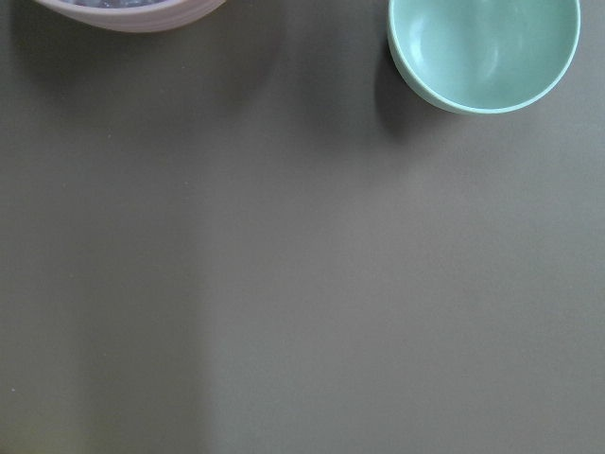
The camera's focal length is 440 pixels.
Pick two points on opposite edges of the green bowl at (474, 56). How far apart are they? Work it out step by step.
True span ≈ 12.2 cm
Edge pixels: (392, 56), (572, 56)
Apparent span = 572 − 392 = 180 px
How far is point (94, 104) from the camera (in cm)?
32.7
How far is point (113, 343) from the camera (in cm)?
32.9
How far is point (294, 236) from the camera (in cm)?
33.9
